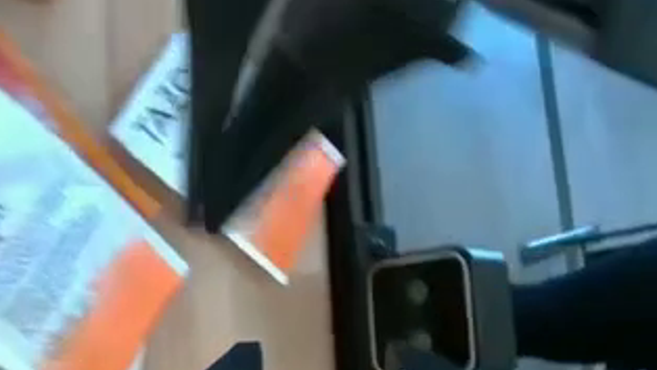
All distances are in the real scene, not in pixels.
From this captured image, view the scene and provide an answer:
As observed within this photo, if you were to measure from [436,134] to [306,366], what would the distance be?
1.487 metres

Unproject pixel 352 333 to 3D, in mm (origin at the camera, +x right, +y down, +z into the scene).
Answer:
(9, 58, 261)

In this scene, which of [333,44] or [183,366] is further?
[183,366]

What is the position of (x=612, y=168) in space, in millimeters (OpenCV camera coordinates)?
(835, -43, 2145)

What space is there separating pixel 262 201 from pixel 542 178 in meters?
1.873

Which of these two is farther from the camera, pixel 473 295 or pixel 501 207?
pixel 501 207

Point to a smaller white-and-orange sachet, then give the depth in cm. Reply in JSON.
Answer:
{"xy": [289, 214], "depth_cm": 25.5}

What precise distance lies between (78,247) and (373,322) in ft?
0.379

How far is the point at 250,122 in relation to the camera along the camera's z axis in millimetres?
164

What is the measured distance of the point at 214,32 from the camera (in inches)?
5.86

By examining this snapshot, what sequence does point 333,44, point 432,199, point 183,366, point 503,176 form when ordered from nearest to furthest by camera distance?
point 333,44 < point 183,366 < point 432,199 < point 503,176

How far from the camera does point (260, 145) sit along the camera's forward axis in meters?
0.168

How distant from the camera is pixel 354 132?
0.291 meters

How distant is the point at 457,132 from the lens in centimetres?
177.0

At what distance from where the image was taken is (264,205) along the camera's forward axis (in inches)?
9.76

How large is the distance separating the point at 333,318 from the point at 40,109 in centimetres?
13.6

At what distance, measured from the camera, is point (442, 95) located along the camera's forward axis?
5.764 ft

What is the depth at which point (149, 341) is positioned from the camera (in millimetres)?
208
